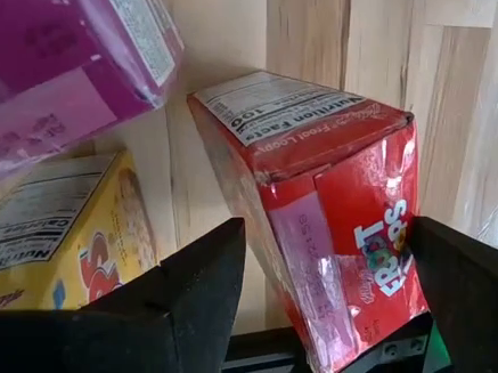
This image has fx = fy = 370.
[request] If the camera turned away from the red box @ (x=324, y=179) by mistake, from which edge of the view would the red box @ (x=324, y=179) leave, left or right?
[reply] Right
[request] Would the yellow box @ (x=40, y=236) sit on the right once the photo is rotated through 180 degrees?
[reply] Yes
[request] If the red box @ (x=324, y=179) were pushed to the right in the image, would it end up nearer the photo's centre?
[reply] No
